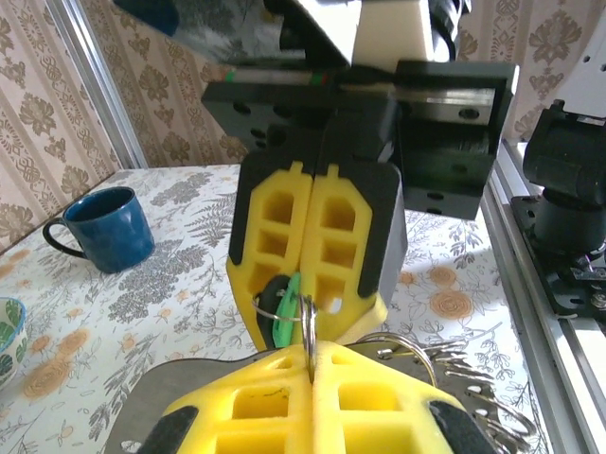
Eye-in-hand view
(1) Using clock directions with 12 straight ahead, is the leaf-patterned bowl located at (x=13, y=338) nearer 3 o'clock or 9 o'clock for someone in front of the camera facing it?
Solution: 3 o'clock
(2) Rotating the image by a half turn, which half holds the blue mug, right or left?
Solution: right
